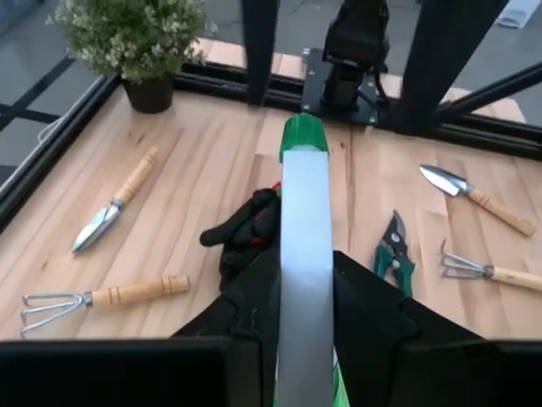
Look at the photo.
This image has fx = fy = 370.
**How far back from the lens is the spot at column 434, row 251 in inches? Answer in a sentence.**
In this image, the depth of the spot at column 434, row 251 is roughly 17.9 inches.

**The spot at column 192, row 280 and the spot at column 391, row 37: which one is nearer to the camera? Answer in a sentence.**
Of the two, the spot at column 192, row 280 and the spot at column 391, row 37, the one nearest the camera is the spot at column 192, row 280.

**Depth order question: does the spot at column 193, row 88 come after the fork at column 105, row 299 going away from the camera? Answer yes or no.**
yes

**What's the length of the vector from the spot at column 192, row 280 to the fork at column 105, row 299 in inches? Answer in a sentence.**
Going straight from the spot at column 192, row 280 to the fork at column 105, row 299 covers 3.4 inches.

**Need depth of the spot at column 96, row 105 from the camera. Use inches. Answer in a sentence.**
The distance between the lens and the spot at column 96, row 105 is 21.7 inches.

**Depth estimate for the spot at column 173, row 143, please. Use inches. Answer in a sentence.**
The depth of the spot at column 173, row 143 is 20.8 inches.

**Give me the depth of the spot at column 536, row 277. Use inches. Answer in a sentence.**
The depth of the spot at column 536, row 277 is 16.8 inches.

